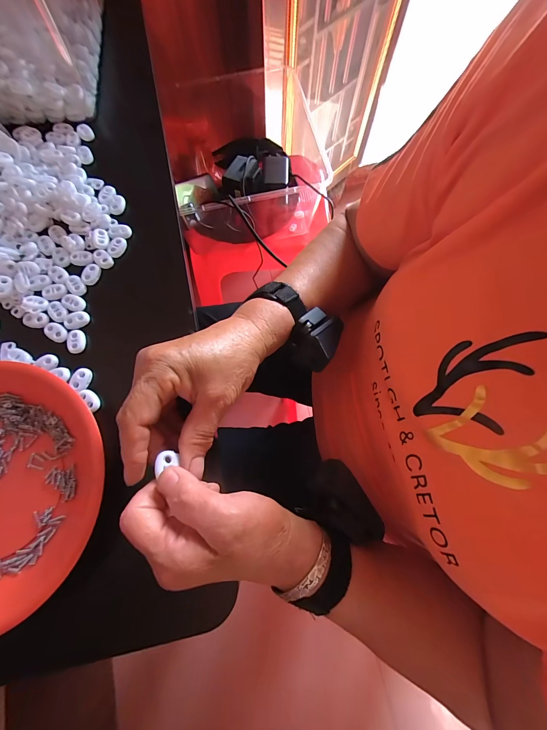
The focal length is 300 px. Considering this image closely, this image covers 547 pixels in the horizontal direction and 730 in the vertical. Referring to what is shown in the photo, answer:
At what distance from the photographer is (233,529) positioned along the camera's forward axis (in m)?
0.171

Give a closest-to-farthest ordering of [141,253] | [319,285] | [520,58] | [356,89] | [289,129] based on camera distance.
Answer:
[520,58]
[319,285]
[141,253]
[289,129]
[356,89]

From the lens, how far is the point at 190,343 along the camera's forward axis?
0.211m

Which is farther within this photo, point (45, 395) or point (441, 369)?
point (45, 395)

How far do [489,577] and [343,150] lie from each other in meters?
1.215

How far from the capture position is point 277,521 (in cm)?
19.4

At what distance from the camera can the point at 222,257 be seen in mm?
655

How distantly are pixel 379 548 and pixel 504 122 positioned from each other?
28.0 centimetres

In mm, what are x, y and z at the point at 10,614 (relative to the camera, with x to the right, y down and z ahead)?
(-179, 170, 206)

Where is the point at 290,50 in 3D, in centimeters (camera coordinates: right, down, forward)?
(3.5, -64.9, 62.6)

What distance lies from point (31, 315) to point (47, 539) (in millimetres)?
195

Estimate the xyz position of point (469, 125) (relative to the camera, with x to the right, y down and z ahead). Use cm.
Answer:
(10.3, -12.5, 15.8)

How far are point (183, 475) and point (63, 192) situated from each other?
311mm

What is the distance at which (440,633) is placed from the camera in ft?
0.730

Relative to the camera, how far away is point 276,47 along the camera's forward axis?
137.8cm

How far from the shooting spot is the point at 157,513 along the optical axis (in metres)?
0.187

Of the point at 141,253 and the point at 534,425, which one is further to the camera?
the point at 141,253

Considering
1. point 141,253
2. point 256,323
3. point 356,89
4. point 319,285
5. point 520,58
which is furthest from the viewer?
point 356,89

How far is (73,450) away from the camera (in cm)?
25.2

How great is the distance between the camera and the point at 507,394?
162 millimetres

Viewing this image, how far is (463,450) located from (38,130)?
0.512m

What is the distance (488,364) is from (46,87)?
49.9 cm

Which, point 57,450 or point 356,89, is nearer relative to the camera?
point 57,450
